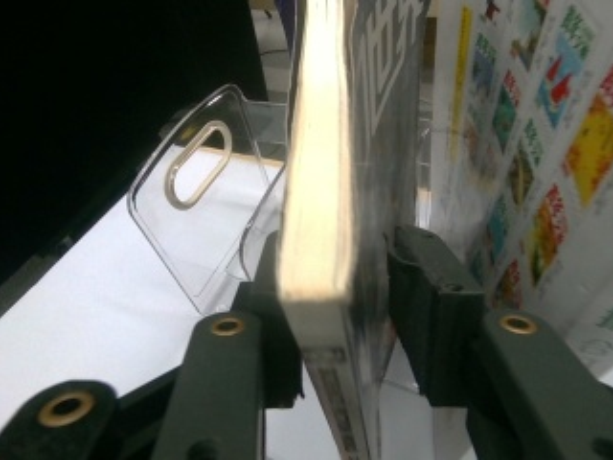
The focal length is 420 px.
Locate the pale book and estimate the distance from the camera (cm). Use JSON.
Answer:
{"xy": [567, 144], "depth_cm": 11.2}

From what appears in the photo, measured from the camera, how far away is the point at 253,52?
4.445 ft

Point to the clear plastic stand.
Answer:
[194, 221]

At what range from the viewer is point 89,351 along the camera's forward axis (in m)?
0.36

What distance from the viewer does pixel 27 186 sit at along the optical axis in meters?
1.14

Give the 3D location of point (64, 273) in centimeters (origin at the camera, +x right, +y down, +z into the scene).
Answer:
(-24.9, 4.4, 43.0)

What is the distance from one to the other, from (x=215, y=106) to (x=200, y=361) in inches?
11.41

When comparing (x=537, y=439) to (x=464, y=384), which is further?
(x=464, y=384)

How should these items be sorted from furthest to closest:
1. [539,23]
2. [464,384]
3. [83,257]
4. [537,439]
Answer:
[83,257], [539,23], [464,384], [537,439]

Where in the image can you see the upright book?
(322,192)

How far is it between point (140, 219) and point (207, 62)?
4.146 ft

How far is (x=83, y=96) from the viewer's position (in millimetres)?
1201

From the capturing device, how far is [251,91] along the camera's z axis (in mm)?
1464

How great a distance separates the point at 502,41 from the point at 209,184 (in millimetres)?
234

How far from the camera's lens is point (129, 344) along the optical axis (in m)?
0.36

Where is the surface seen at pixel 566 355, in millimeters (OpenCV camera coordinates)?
(38, 19, 61)

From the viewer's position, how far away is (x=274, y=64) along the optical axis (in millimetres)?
2069

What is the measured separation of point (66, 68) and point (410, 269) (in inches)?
52.20

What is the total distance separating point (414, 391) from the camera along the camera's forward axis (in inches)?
11.46

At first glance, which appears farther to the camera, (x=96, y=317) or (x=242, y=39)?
(x=242, y=39)
